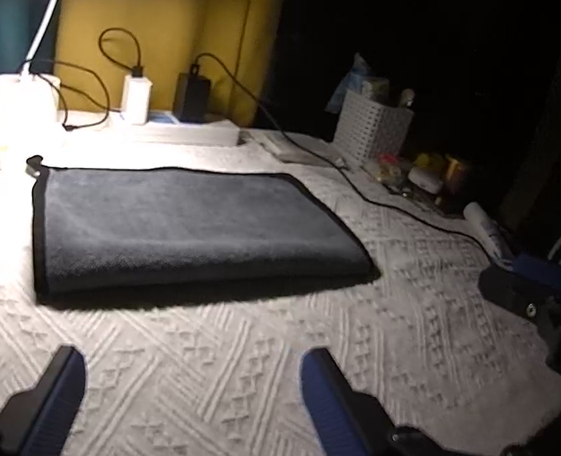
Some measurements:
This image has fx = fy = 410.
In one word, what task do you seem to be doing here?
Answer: Folding
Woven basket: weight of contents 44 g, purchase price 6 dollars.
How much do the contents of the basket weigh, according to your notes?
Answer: 44 g
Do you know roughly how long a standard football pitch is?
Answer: About 105 metres
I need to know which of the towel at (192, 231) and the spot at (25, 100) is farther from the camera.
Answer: spot at (25, 100)
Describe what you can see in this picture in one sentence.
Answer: A folded grey cloth with black edging lies on a white patterned cover between two gripper fingers, with plugged-in chargers, cables and a woven basket of small items behind it.
